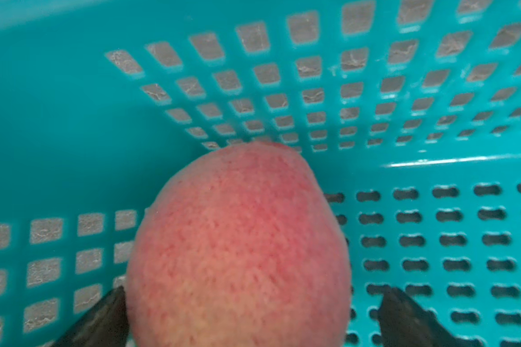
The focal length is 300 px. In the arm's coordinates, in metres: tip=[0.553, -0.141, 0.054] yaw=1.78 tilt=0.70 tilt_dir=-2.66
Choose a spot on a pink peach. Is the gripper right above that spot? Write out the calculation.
Pink peach: at (239, 270)
Spot straight below the gripper: (252, 302)
Offset right in the picture: about 0.002 m
Offset up in the picture: about 0.015 m
Picture right, in the arm's axes = (cos(yaw), sin(yaw)) = (cos(1.78), sin(1.78)) = (-0.208, 0.978)
Picture up, in the arm's axes = (-sin(yaw), cos(yaw)) = (-0.978, -0.208)
Move = offset right * picture right + offset up * picture up = 0.002 * (-0.208, 0.978) + 0.015 * (-0.978, -0.208) = (-0.015, -0.001) m
New position = tip + move = (0.553, -0.141) + (-0.015, -0.001) = (0.538, -0.142) m
Length of the move = sqrt((-0.015)^2 + (-0.001)^2) = 0.015 m
Lined up (within 0.02 m)? 0.015 < 0.02, so yes
